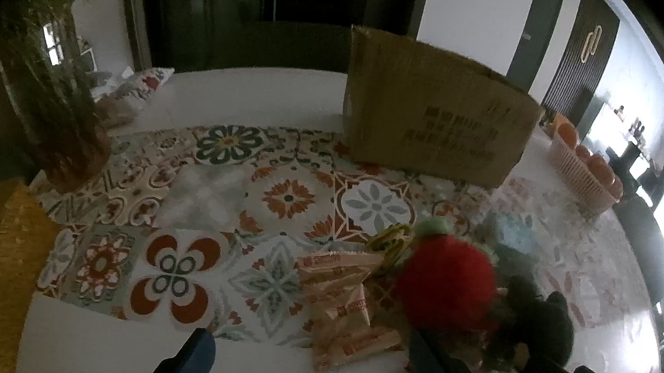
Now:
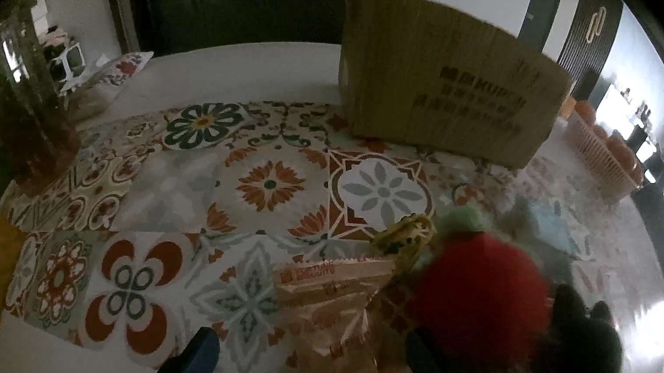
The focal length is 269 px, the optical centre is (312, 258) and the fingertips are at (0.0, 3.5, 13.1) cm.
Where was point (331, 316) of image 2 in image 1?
[338, 289]
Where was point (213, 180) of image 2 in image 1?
[243, 191]
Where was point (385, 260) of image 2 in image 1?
[376, 254]
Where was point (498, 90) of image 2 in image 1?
[474, 124]
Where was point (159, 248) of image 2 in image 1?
[199, 243]
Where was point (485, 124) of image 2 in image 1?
[463, 152]
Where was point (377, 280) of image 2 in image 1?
[369, 266]
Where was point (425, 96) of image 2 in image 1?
[412, 130]
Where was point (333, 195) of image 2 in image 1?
[337, 208]
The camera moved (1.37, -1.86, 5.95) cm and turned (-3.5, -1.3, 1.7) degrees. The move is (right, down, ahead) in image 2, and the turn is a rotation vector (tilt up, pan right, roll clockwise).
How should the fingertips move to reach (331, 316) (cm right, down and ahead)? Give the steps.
Match in image 1: (338, 289)
Lens distortion: small
Corrected for the turn = (338, 289) rotated by (3.5, 1.3, -1.7) degrees = (345, 272)
Shift in y = 272 − 316 = -44 px
Pixels from centre = 272 − 258 = 14 px
Depth = (focal length × move down − pixels from centre × move ahead) ÷ shift = (269 × (-1.86) − 14 × 5.95) ÷ (-44) = (-500.34 − 83.3) ÷ (-44) = -583.64 ÷ (-44) = 13.3 cm
Right of the camera = (x − centre x) × depth ÷ focal length = (331 − 312) × 13.3 ÷ 269 = 0.9 cm
Down from the camera = (y − centre y) × depth ÷ focal length = (316 − 258) × 13.3 ÷ 269 = 2.9 cm
Offset = (right, down, depth) − fingertips = (0.9, 2.9, 13.3) − (0.0, 3.5, 13.1) = (0.9, -0.6, 0.2) cm
Is that point where the fingertips would close? yes
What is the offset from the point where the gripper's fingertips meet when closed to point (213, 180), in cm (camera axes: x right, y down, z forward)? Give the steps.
Match in image 1: (243, 191)
Lens distortion: too large to triangulate
Estimated depth ≈ 21.1 cm
Right of the camera ≈ -8.4 cm
Down from the camera ≈ -6.7 cm
Offset = (right, down, depth) − fingertips = (-8.4, -6.7, 21.1) − (0.0, 3.5, 13.1) = (-8.4, -10.2, 8.0) cm
Is that point where the fingertips would close? no
